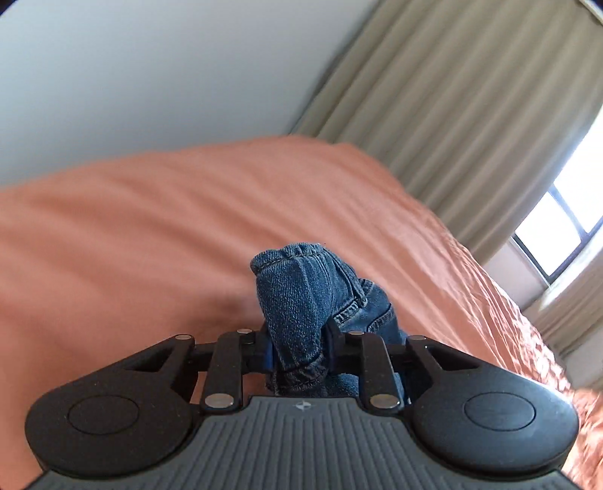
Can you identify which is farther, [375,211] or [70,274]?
[375,211]

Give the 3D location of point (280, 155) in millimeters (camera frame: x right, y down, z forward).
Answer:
(-46, -203, 560)

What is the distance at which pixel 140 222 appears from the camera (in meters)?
0.239

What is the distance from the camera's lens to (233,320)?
0.751 ft

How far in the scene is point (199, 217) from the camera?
11.70 inches

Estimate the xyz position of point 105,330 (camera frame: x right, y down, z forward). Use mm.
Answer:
(-134, 52, 154)

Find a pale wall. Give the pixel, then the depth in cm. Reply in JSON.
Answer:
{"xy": [151, 75], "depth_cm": 58.5}

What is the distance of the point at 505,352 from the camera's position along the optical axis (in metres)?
0.580

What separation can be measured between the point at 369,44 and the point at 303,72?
0.509 metres

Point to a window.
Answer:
(558, 234)

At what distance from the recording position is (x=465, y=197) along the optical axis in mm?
1402

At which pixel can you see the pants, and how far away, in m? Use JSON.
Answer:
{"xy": [302, 298], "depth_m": 0.126}

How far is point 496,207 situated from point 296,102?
1288mm

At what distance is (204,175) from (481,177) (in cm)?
151.6

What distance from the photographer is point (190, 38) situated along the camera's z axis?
581 millimetres

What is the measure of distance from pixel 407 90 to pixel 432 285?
4.344ft

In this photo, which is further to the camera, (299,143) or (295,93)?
(295,93)

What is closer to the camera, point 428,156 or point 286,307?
point 286,307

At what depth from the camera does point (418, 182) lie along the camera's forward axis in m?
1.505

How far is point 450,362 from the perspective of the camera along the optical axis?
0.080 m
